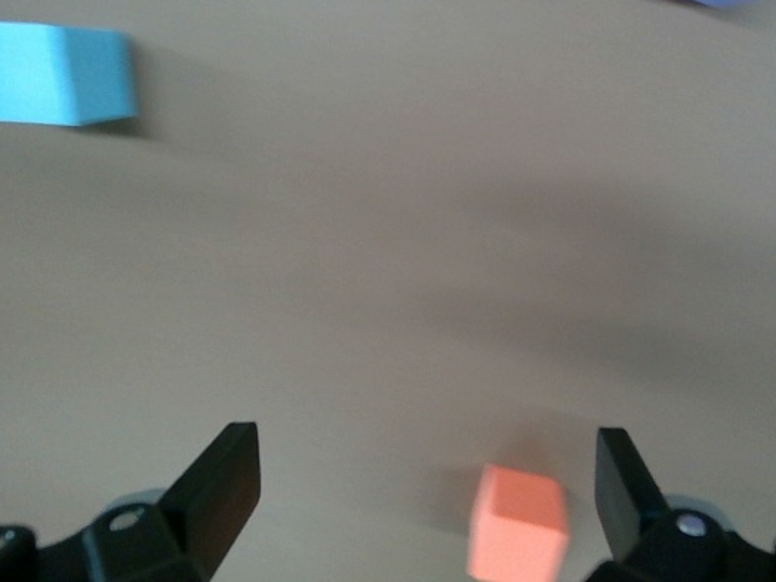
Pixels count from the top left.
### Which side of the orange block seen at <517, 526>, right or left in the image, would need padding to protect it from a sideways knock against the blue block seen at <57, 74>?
Left.

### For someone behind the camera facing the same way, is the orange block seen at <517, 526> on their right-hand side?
Yes.

